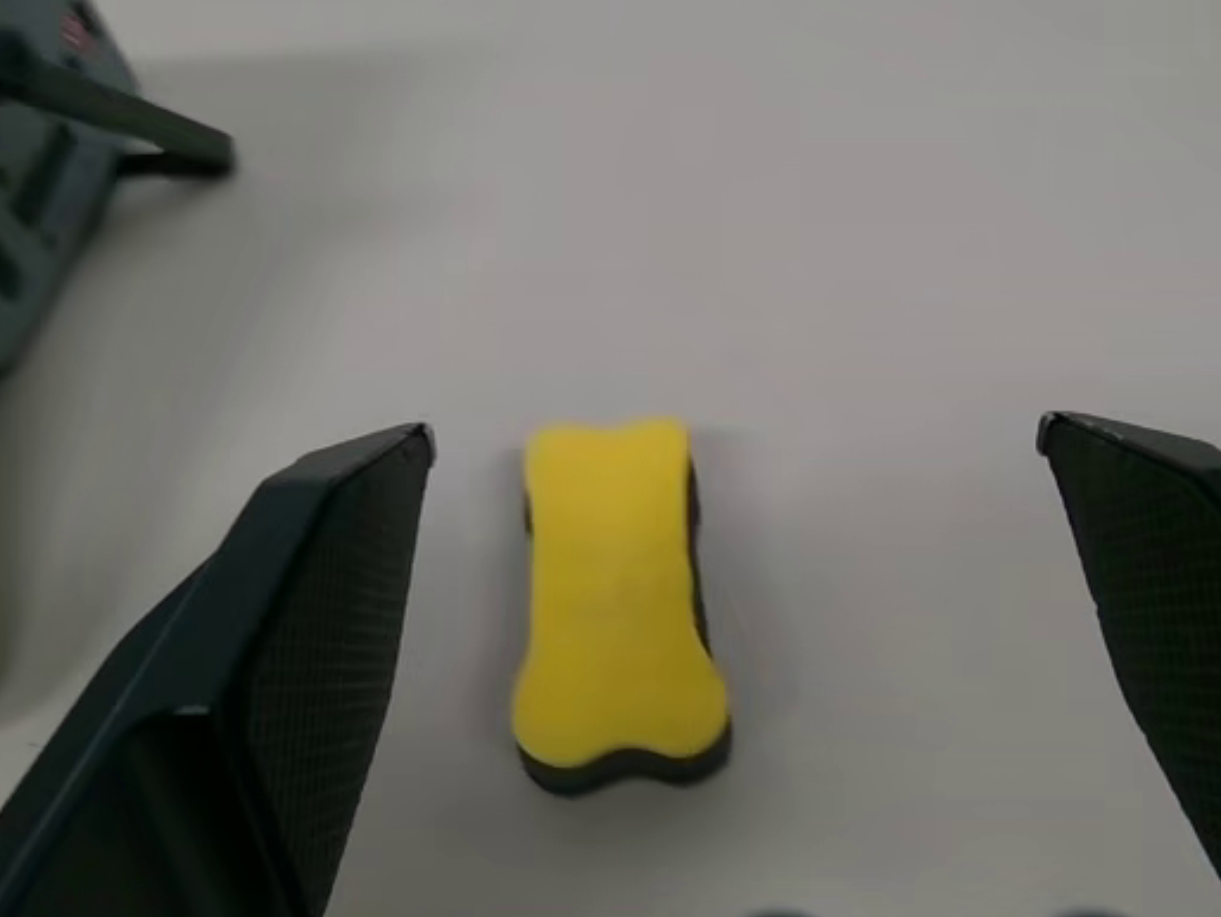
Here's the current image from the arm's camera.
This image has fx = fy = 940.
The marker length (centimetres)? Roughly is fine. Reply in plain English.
I can't tell, because I don't see any marker.

